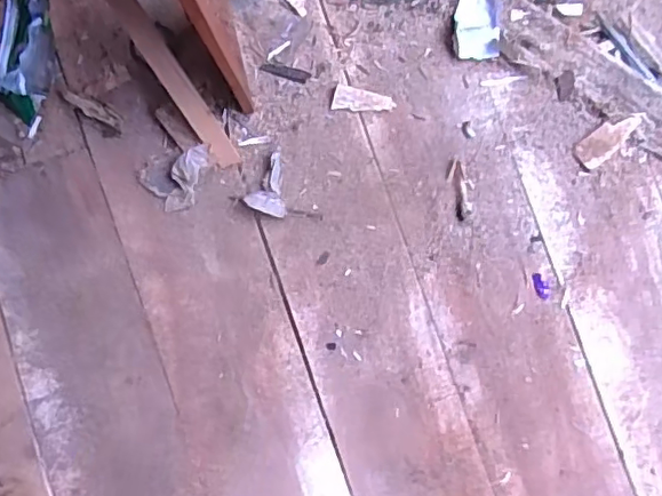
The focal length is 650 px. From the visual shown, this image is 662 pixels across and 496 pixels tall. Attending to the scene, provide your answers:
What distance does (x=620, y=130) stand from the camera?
2.915ft

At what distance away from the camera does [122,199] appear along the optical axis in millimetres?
831

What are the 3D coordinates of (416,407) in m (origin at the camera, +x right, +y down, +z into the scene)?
(0.111, 0.207, 0.844)

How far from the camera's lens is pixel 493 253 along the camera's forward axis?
0.87 m

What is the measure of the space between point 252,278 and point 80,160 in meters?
0.27

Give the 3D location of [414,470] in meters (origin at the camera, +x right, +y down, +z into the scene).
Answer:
(0.108, 0.287, 0.839)

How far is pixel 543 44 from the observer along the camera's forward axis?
0.88 metres

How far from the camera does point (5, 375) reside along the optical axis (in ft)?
2.62

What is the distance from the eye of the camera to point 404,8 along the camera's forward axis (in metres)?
0.88

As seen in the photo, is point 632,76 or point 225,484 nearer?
point 225,484

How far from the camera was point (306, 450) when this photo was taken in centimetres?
82.7

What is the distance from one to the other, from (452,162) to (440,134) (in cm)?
4.2

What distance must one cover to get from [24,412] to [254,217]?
0.38 m

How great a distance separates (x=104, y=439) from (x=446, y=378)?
0.44 metres

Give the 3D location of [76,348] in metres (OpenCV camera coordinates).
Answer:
(-0.325, 0.128, 0.812)

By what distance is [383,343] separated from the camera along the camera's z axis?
0.85m

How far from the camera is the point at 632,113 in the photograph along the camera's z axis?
0.89 metres

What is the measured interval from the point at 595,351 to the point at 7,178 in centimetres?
80.7

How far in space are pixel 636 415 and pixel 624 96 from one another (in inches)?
16.78
